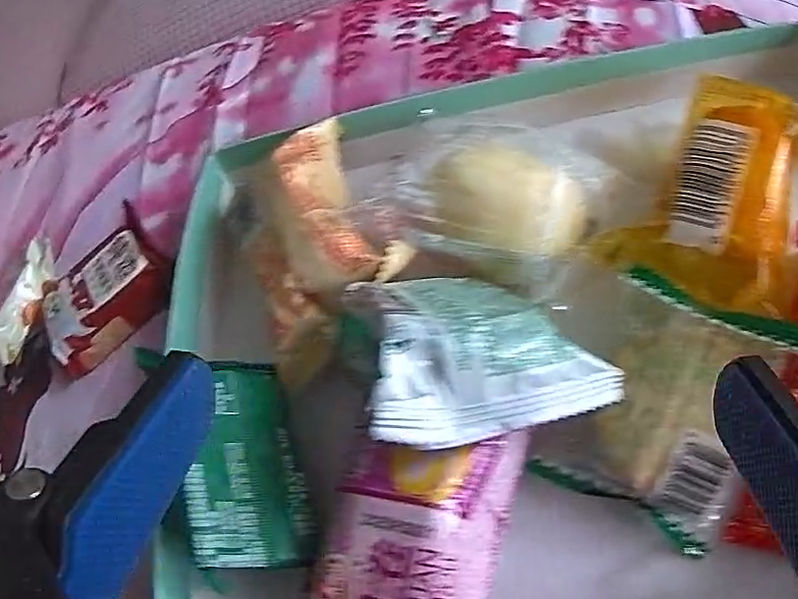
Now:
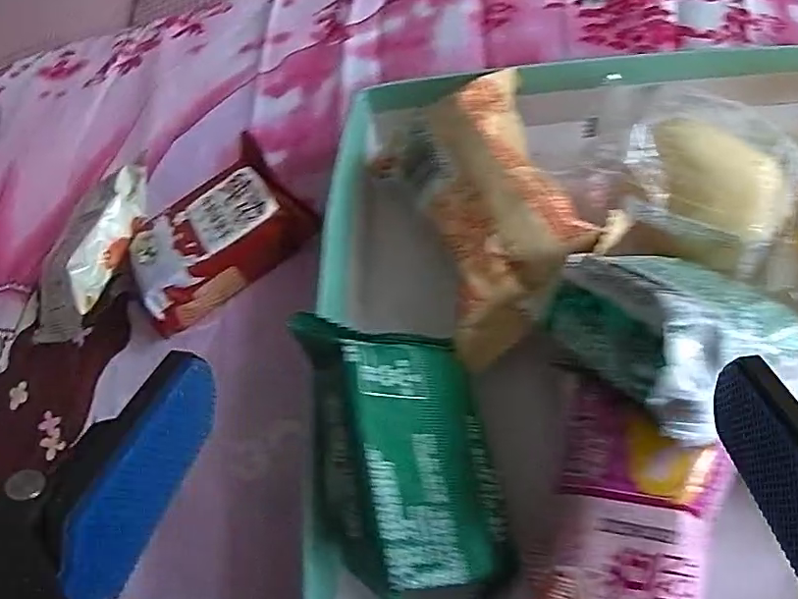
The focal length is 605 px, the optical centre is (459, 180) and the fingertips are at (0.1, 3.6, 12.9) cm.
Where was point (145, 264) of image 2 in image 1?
[52, 320]
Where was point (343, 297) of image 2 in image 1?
[193, 334]
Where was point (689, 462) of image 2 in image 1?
[445, 465]
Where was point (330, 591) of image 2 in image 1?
[181, 576]
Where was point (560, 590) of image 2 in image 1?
[334, 575]
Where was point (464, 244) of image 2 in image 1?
[269, 281]
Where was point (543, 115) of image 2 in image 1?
[364, 157]
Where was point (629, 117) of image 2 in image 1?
[423, 151]
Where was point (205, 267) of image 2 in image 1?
[94, 318]
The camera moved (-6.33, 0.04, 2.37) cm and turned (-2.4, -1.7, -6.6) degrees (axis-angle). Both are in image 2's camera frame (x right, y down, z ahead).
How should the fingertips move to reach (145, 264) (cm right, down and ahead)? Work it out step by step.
Same point in image 1: (52, 320)
Lens distortion: too large to triangulate
Depth ≈ 20.7 cm
Right of the camera ≈ -12.0 cm
Down from the camera ≈ 3.2 cm
Offset = (right, down, depth) - fingertips = (-12.0, 3.2, 20.7) - (0.1, 3.6, 12.9) = (-12.1, -0.4, 7.8) cm
Is that point where the fingertips would close? no
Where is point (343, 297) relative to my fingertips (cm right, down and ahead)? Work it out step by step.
Same point in image 1: (193, 334)
Lens distortion: too large to triangulate
Depth ≈ 19.4 cm
Right of the camera = (x - centre x) · depth / focal length = (343 - 459) · 19.4 / 605 = -3.7 cm
Down from the camera = (y - centre y) · depth / focal length = (297 - 180) · 19.4 / 605 = 3.8 cm
Offset = (right, down, depth) - fingertips = (-3.7, 3.8, 19.4) - (0.1, 3.6, 12.9) = (-3.8, 0.2, 6.5) cm
Is that point where the fingertips would close? no
